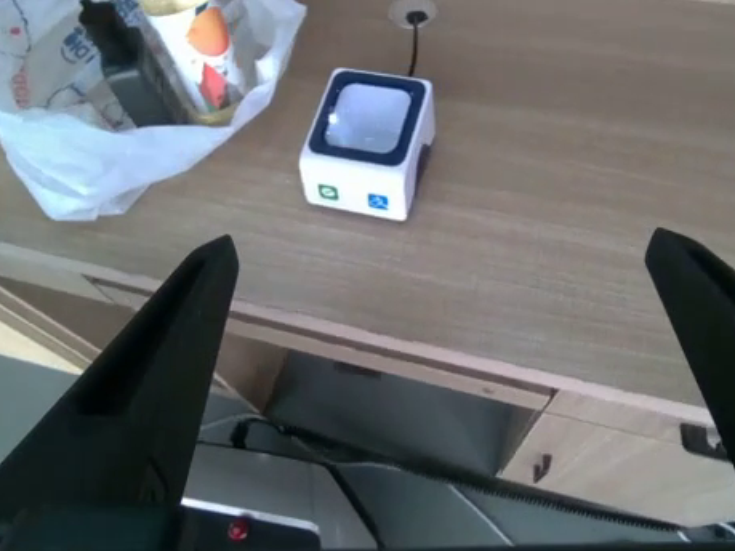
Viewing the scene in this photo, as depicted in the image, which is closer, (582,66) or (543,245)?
(543,245)

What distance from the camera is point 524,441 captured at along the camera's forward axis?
2.122 feet

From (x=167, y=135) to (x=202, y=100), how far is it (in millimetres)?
82

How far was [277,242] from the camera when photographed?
0.462 meters

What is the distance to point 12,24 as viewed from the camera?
51.5 cm

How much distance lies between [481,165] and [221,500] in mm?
679

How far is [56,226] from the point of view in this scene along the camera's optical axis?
49.4 cm

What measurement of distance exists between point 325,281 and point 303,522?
0.549 m

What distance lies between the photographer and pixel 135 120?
0.483 metres

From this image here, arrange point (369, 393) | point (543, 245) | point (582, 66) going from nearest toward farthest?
point (543, 245) → point (582, 66) → point (369, 393)

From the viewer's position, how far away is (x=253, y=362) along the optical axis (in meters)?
1.029

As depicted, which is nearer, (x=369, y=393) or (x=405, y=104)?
(x=405, y=104)

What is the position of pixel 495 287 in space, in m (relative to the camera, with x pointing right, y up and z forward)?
(0.104, -0.010, 0.418)

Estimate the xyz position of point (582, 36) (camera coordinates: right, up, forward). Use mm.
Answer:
(234, 262, 556)

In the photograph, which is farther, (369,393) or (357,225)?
(369,393)

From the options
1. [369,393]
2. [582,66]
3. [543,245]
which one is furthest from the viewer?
[369,393]

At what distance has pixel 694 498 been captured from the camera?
657 mm

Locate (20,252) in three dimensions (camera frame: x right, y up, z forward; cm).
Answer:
(-31.3, 2.1, 48.9)

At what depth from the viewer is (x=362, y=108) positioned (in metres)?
0.445

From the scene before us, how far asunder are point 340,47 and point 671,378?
0.469 meters

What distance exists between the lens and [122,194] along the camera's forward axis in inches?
19.08

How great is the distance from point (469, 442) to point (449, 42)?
76.2 cm

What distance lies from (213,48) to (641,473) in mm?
666
